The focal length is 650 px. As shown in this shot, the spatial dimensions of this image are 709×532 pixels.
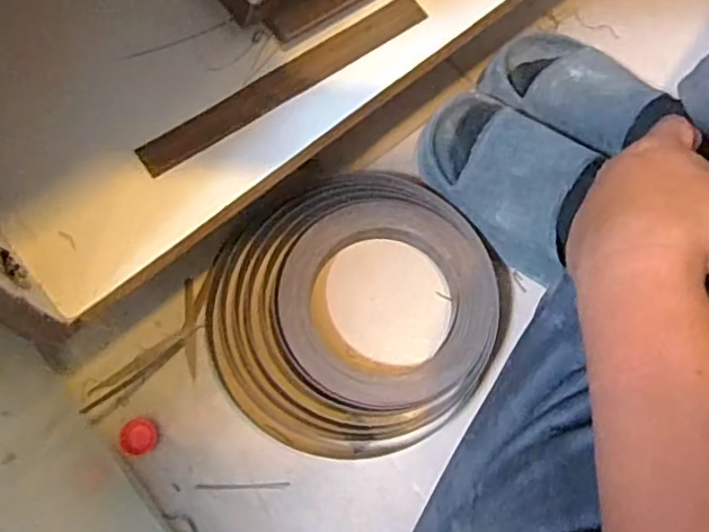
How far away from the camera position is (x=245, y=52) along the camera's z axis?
504 mm

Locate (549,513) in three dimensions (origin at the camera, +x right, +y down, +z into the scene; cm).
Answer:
(9.7, 12.3, 32.8)

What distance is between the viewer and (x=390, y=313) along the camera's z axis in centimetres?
60.3

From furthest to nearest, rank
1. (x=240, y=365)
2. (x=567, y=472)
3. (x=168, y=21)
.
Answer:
(x=240, y=365) > (x=168, y=21) > (x=567, y=472)

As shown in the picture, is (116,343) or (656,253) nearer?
(656,253)

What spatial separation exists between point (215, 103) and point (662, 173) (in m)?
0.32

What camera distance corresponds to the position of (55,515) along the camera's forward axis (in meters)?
0.55

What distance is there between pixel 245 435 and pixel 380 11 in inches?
14.42

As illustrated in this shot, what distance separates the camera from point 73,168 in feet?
1.58

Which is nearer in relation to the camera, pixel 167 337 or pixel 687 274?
pixel 687 274

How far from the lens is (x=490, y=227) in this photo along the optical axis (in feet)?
1.90

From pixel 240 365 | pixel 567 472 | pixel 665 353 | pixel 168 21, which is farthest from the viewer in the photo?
pixel 240 365

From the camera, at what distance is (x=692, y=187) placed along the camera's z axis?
313 millimetres

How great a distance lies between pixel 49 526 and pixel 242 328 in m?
0.23

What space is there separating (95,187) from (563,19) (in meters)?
0.51

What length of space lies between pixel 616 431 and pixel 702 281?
0.257 feet

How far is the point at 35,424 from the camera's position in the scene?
1.904 feet

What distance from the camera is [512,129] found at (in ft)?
1.84

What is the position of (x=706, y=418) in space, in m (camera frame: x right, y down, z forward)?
(0.135, 0.059, 0.254)

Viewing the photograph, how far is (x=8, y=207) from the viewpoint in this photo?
18.36 inches

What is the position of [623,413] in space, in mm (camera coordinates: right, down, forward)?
(110, 60, 269)

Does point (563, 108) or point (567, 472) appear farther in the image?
point (563, 108)

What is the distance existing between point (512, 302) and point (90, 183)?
0.37 m
